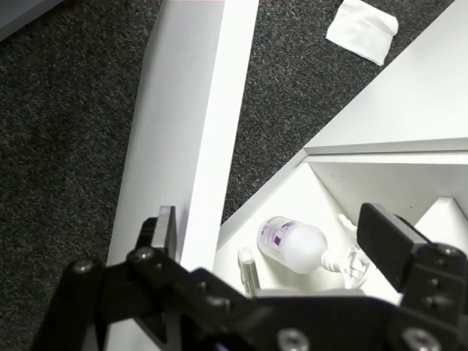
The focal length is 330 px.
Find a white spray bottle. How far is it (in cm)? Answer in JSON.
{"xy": [293, 245], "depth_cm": 56.5}
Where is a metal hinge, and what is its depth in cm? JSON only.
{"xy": [249, 276], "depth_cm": 66.3}
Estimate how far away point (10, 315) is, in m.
0.712
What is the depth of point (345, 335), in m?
0.075
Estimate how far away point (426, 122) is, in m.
0.483
